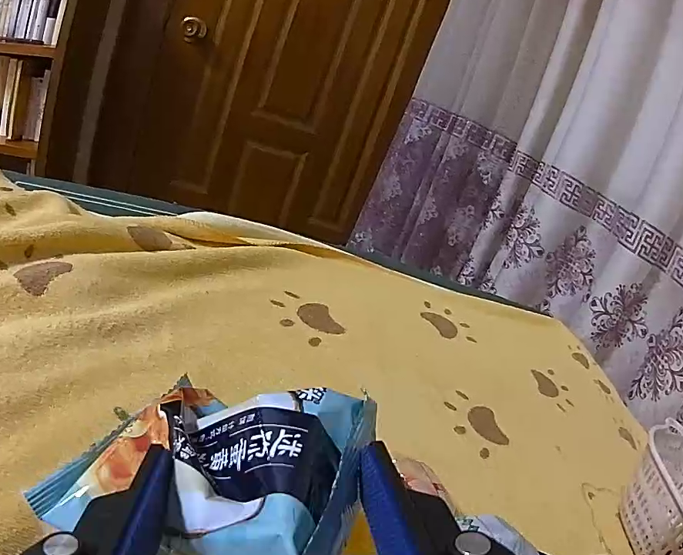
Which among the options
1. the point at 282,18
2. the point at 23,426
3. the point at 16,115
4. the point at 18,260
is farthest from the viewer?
the point at 282,18

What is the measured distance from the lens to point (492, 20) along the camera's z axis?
2.970ft

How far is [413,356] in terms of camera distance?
40.1cm

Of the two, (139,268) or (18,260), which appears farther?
(139,268)

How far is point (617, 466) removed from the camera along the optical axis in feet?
1.24

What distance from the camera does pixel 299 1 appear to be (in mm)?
1126

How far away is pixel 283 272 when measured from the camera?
0.44 meters

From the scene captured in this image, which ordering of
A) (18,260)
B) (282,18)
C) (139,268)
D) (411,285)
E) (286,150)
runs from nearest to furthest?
(18,260) → (139,268) → (411,285) → (282,18) → (286,150)

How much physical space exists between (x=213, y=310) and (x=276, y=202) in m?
1.07

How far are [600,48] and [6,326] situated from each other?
2.938ft

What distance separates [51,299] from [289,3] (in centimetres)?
115.2

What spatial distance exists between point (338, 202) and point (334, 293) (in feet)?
3.25

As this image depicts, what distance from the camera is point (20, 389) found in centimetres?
19.6

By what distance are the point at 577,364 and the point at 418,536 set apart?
0.55 metres

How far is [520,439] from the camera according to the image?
1.171 ft

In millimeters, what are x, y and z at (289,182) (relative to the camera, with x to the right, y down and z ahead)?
(-144, -276, 1354)

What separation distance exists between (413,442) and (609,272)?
483 millimetres

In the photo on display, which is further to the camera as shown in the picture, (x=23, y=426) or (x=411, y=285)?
(x=411, y=285)

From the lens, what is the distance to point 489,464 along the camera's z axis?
31.4 cm

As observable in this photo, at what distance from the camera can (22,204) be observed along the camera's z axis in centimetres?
32.2

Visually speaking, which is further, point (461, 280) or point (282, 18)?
point (282, 18)

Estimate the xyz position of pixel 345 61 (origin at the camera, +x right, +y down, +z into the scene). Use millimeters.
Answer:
(28, -602, 1225)

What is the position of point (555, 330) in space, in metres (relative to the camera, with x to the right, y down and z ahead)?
(0.295, 0.064, 0.599)
